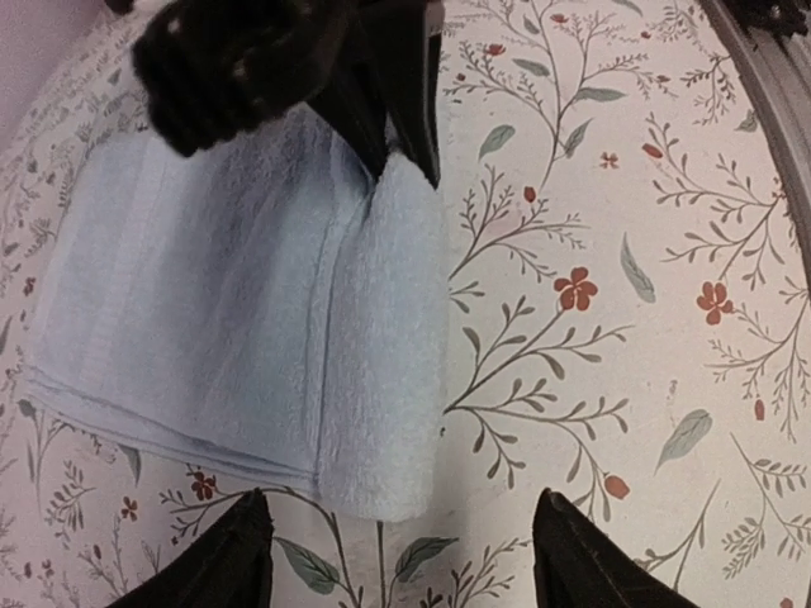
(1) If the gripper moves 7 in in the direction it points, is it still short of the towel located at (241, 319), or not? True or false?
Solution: false
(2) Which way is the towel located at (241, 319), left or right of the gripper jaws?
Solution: Left, judging by the image.
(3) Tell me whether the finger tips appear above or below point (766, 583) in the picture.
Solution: In the picture, the finger tips are above point (766, 583).
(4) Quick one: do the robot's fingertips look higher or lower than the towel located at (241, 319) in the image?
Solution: The robot's fingertips are lower in the image.
